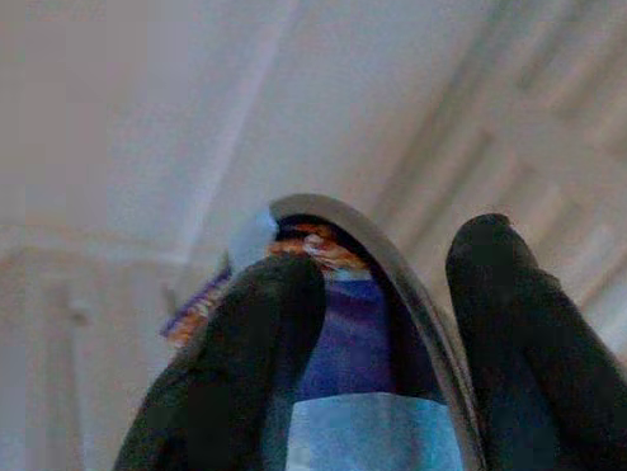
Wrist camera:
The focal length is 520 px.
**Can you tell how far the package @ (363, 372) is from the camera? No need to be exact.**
0.10 m

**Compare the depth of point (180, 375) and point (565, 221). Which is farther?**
point (565, 221)

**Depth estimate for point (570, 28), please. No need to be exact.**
0.26 m

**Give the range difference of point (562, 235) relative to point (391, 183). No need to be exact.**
-0.08 m

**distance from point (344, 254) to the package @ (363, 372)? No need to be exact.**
0.03 m

